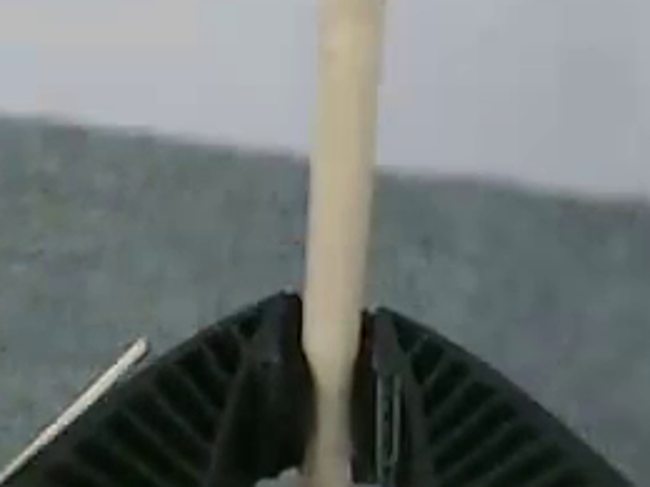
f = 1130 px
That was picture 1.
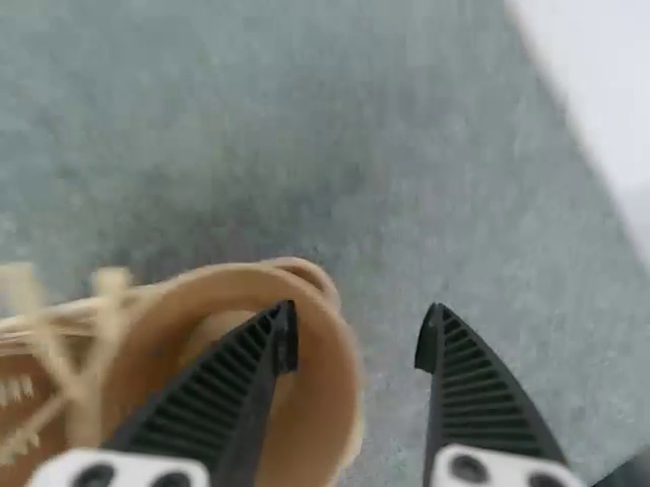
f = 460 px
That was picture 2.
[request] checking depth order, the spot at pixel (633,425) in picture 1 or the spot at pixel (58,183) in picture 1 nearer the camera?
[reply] the spot at pixel (633,425) in picture 1
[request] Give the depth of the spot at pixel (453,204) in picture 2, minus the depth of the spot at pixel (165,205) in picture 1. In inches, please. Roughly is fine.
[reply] -8 in
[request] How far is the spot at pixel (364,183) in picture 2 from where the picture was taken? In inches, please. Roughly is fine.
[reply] 13 in
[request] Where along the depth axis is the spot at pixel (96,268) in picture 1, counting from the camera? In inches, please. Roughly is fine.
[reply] 21 in
